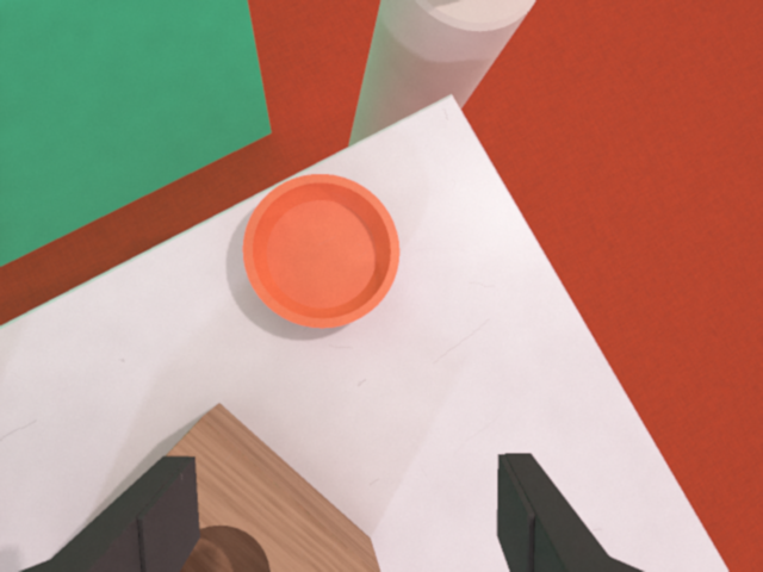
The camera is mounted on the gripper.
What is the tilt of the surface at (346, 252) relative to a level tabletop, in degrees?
0
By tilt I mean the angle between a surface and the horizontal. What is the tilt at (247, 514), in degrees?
0
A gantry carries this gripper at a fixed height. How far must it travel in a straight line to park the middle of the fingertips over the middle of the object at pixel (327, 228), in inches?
3.2
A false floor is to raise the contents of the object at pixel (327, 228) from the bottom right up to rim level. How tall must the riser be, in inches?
0.5
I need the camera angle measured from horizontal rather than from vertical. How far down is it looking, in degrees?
80
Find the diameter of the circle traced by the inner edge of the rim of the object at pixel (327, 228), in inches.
2.8
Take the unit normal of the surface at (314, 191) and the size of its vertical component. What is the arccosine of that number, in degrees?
65
